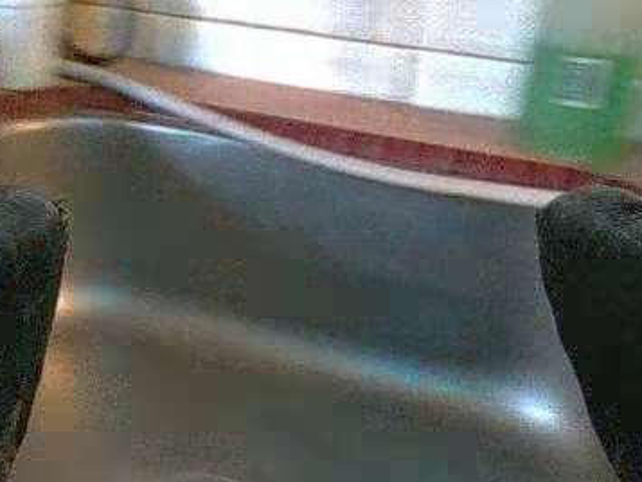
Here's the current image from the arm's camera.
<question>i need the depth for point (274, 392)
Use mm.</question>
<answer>442</answer>
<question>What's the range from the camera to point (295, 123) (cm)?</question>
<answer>42.4</answer>
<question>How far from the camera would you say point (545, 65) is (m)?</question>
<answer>0.405</answer>
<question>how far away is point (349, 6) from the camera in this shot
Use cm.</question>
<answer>46.0</answer>
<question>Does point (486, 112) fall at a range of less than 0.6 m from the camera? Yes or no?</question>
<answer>Yes.</answer>
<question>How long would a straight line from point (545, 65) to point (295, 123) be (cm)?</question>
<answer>14.2</answer>
